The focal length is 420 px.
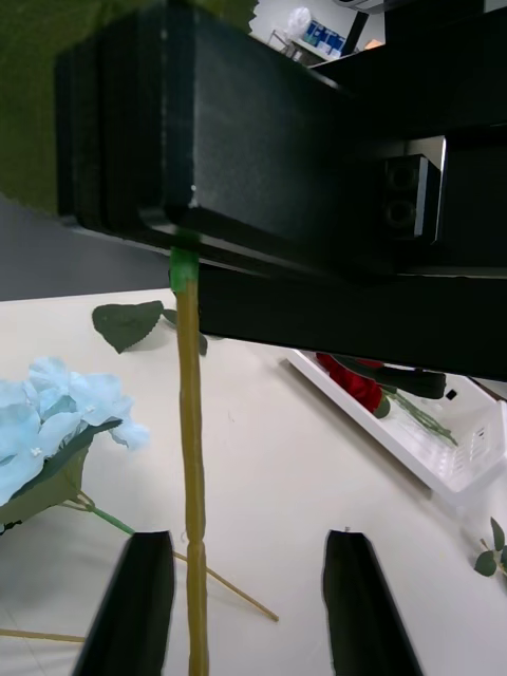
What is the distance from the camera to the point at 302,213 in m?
0.062

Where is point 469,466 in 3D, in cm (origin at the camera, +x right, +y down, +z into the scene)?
(33.0, 19.4, 62.3)

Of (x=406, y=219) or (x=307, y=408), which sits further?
(x=307, y=408)

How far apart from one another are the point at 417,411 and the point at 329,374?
0.216 meters

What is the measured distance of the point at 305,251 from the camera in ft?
0.215

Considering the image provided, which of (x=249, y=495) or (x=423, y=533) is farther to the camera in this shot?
(x=423, y=533)

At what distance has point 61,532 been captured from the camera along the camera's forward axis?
0.992 ft

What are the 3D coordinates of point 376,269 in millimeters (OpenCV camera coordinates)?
(24, -13, 79)

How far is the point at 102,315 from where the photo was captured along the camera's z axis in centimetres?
52.5

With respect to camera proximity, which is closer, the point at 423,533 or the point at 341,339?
the point at 341,339

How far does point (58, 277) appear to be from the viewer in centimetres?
189.1

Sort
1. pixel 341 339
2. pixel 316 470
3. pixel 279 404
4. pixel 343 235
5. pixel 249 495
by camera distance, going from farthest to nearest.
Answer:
pixel 279 404
pixel 316 470
pixel 249 495
pixel 341 339
pixel 343 235

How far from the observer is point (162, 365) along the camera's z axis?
20.43 inches

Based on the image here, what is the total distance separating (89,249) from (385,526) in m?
2.127

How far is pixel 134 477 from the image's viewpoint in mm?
372

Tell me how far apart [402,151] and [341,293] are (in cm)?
3.0

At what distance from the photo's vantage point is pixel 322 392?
26.86 inches

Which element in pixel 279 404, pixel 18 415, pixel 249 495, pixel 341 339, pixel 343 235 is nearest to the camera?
pixel 343 235

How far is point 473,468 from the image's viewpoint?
1.979 feet

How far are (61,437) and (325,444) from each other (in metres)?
0.400

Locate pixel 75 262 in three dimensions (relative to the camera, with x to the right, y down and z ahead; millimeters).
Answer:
(-876, -379, 2058)

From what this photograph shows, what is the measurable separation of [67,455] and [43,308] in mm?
310

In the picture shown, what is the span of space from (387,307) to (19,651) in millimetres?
295
